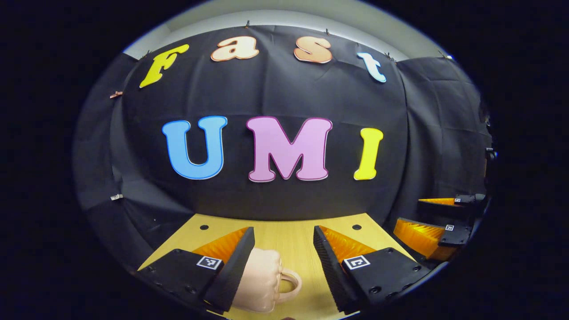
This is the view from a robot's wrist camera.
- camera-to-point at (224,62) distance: 13.9 inches.
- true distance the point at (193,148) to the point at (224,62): 14.9 inches.
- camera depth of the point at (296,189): 20.0 inches.
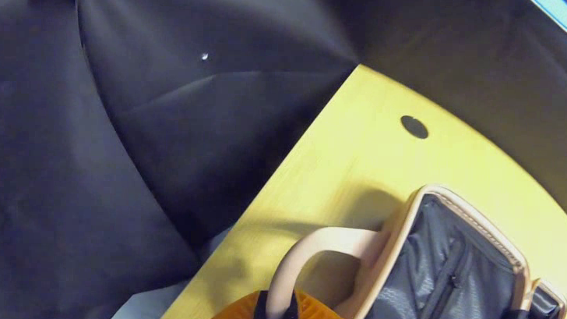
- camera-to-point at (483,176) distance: 13.1 inches.
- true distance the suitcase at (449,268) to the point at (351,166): 7.0 inches.
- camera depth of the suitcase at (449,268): 7.4 inches.
